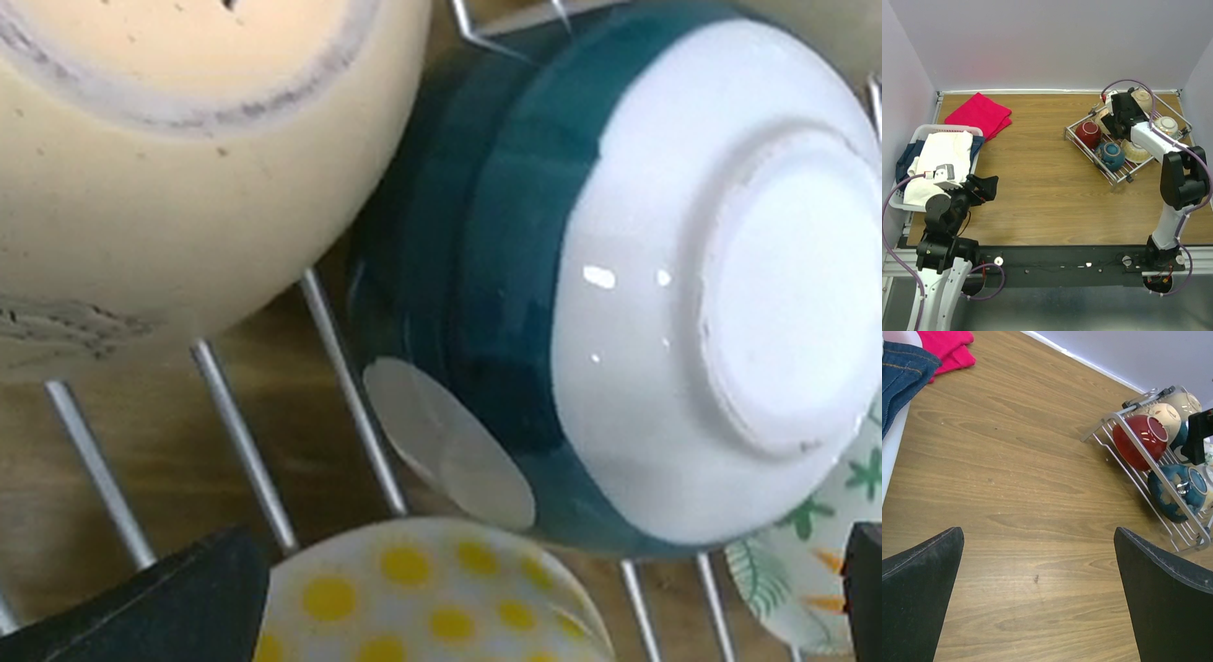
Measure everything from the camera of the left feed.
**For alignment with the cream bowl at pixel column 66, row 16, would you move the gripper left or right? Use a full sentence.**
Horizontally, the cream bowl at pixel column 66, row 16 is offset from the gripper to the left.

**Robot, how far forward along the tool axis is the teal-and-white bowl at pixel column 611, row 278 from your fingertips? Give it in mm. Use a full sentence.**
The forward offset of the teal-and-white bowl at pixel column 611, row 278 from the gripper's fingertips along the approach axis is 39 mm.

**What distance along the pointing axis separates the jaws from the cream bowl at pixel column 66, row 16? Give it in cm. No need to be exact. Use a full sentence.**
Along the tool axis, the cream bowl at pixel column 66, row 16 sits beyond the tool tip by 2 cm.

